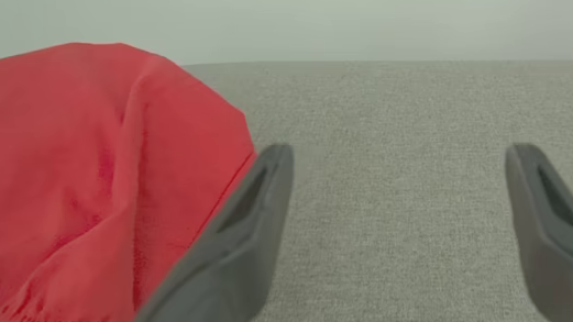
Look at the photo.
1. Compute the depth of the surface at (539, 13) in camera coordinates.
53.0 cm.
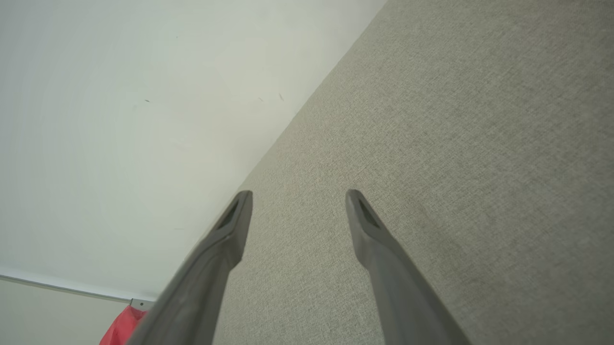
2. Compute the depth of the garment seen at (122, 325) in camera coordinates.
42.9 cm.
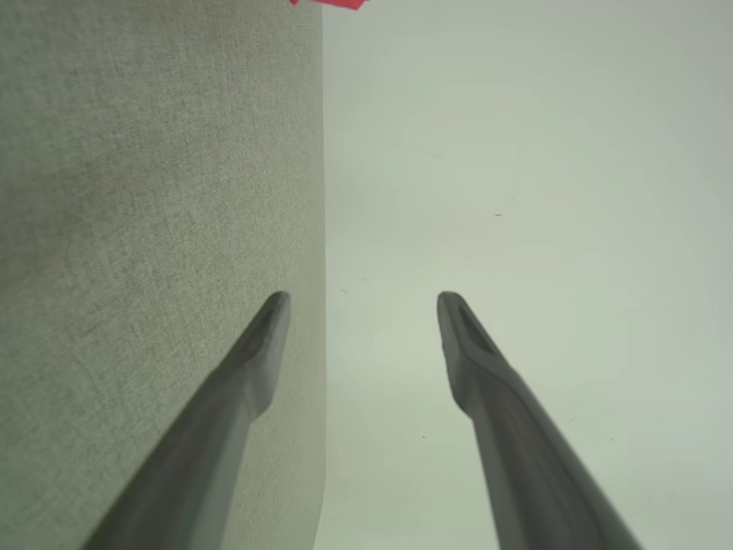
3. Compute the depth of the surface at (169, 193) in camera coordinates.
13.3 cm.
